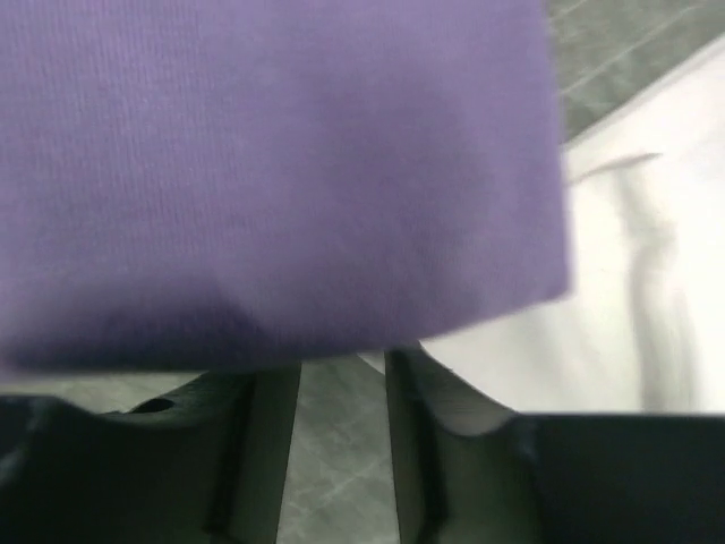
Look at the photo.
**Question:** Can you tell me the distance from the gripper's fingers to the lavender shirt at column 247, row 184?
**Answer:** 0.091 meters

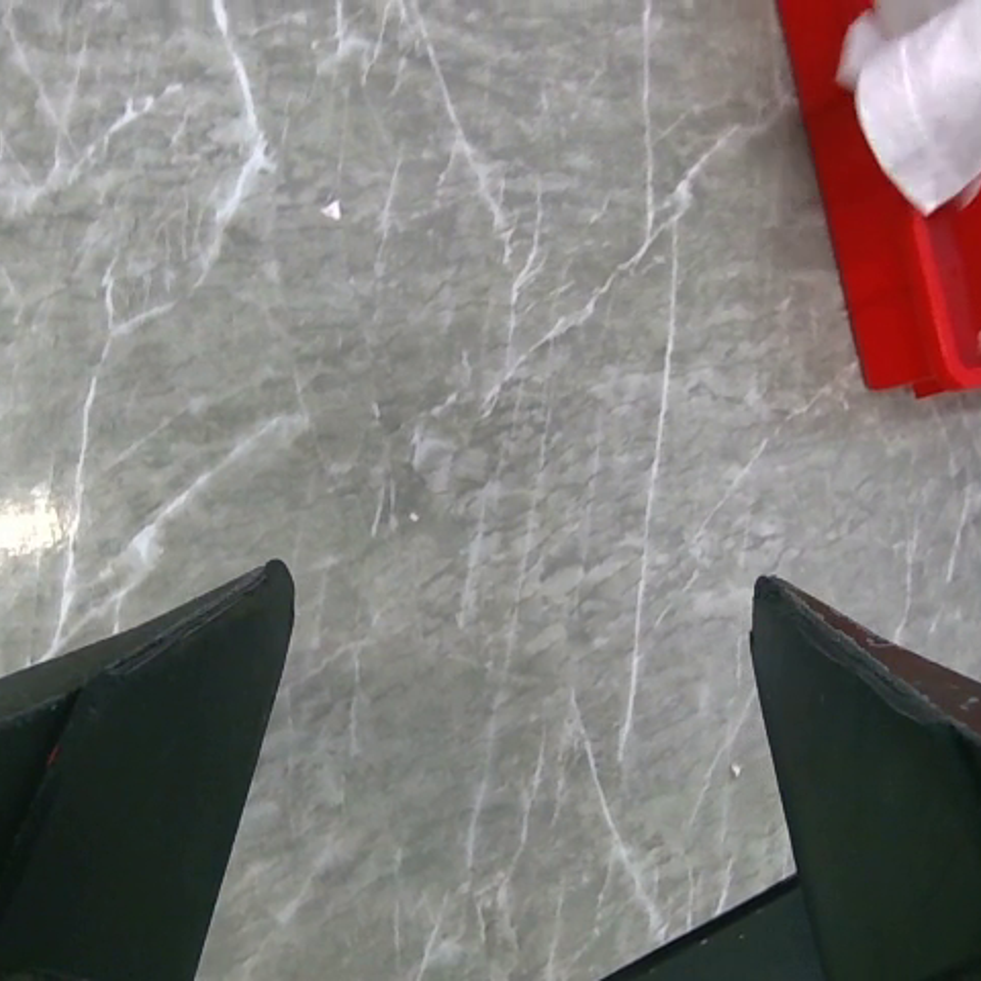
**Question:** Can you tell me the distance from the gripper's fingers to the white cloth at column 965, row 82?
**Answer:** 0.428 meters

